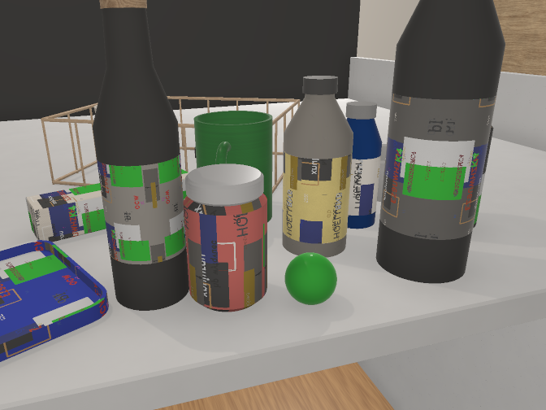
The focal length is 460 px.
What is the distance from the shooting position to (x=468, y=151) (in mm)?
351

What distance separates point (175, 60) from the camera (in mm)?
1164

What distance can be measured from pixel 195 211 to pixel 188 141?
577 mm

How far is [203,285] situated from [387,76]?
0.98 metres

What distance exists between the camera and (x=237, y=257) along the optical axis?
0.32m

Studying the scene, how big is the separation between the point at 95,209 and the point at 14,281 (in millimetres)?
118

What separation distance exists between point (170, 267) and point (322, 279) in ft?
0.38

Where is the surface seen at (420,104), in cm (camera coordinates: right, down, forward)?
(10.8, -7.4, 34.6)

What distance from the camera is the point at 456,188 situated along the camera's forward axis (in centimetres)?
36.0

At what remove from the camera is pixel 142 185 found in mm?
310

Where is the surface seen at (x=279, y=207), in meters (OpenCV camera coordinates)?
(0.007, 0.003, 0.547)

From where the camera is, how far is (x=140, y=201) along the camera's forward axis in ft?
1.03

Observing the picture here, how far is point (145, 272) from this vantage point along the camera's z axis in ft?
1.09

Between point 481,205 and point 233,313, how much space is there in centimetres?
35.8

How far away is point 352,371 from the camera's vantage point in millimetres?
1483

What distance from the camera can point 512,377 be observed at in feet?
3.01

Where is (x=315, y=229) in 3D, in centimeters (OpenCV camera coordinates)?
(3.8, 2.2, 41.9)

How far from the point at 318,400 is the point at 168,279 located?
1164 millimetres
